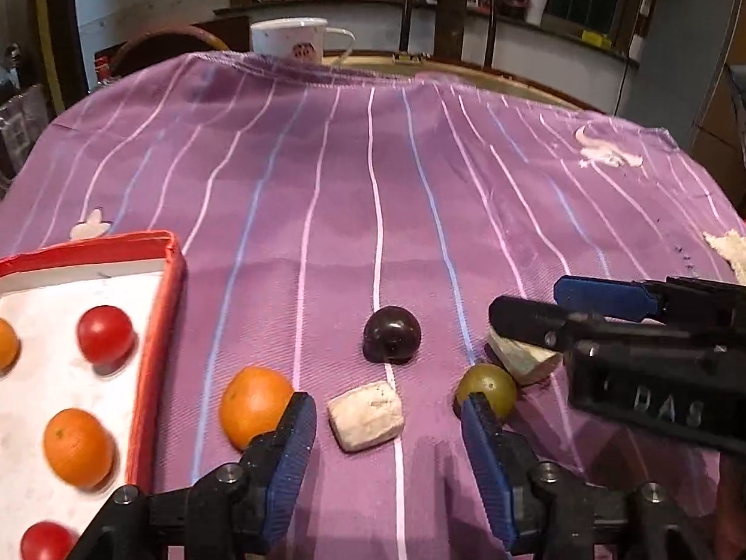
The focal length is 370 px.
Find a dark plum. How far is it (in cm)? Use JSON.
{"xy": [391, 334], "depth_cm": 16.9}
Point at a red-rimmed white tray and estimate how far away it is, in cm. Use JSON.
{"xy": [160, 285], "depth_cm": 15.8}
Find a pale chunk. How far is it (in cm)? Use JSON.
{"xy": [365, 415], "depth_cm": 13.9}
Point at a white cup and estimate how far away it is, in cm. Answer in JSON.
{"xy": [289, 39], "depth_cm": 35.6}
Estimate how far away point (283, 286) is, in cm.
20.2
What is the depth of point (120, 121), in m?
0.288
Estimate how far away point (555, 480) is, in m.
0.069
